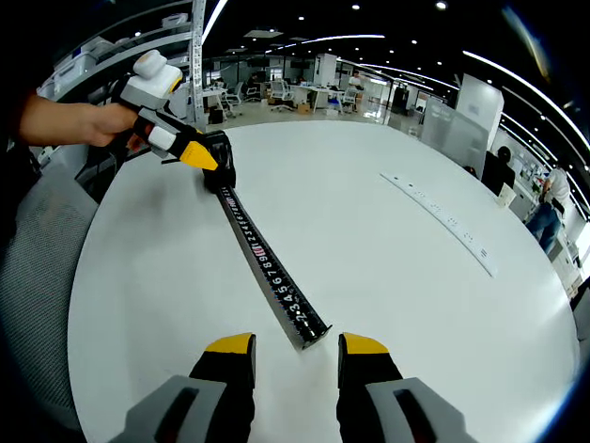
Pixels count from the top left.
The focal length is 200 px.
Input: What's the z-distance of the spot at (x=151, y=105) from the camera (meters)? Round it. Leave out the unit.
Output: 0.17
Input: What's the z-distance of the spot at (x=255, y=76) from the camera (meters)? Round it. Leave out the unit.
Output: 4.54
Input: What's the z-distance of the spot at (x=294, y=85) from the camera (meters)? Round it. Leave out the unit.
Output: 4.34
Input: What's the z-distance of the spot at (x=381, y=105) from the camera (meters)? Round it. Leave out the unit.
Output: 4.51
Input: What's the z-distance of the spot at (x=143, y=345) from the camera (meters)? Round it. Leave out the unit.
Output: 0.11
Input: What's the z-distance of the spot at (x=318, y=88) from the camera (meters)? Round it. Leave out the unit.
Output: 4.05
